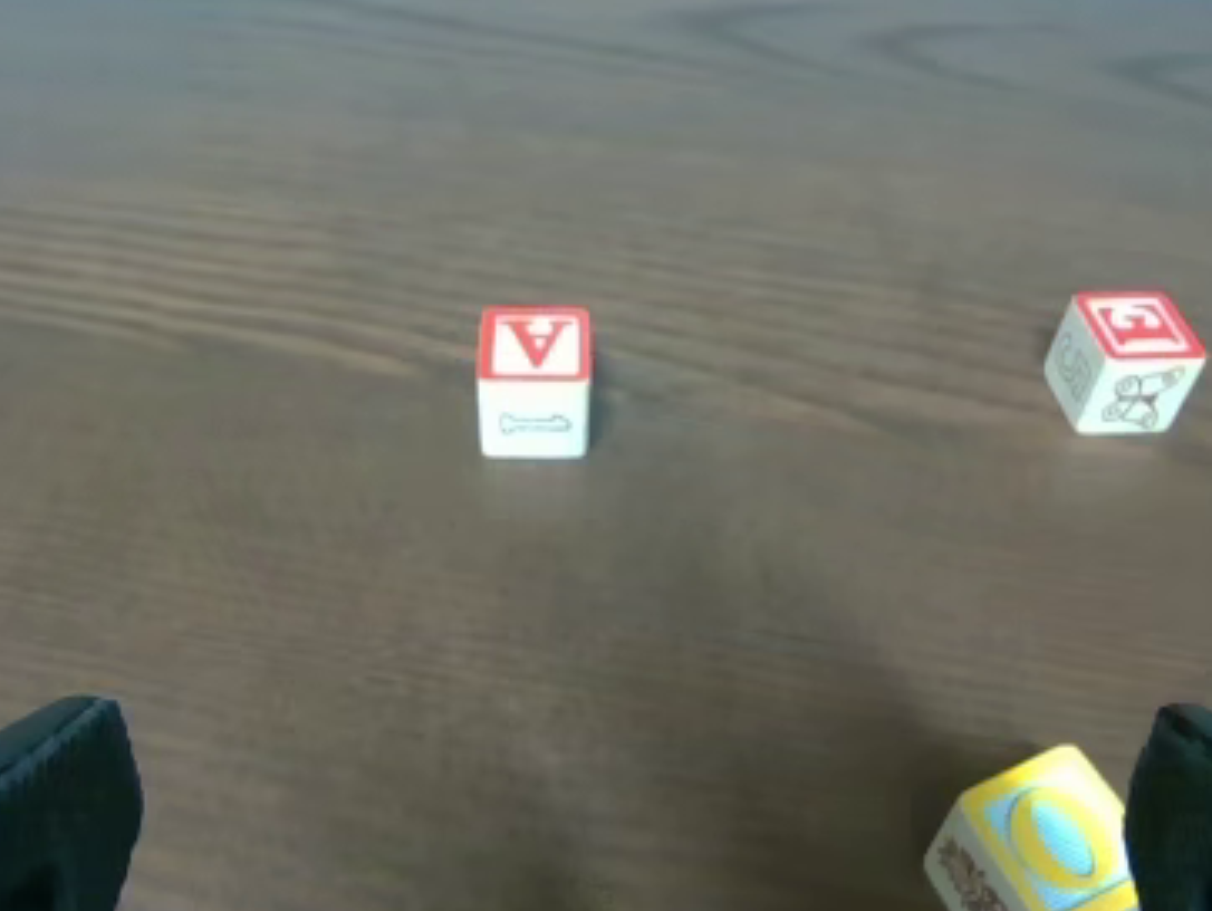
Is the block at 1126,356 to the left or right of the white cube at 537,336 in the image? right
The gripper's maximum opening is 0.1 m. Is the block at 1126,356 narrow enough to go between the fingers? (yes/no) yes
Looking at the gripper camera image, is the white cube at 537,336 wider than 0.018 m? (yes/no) yes
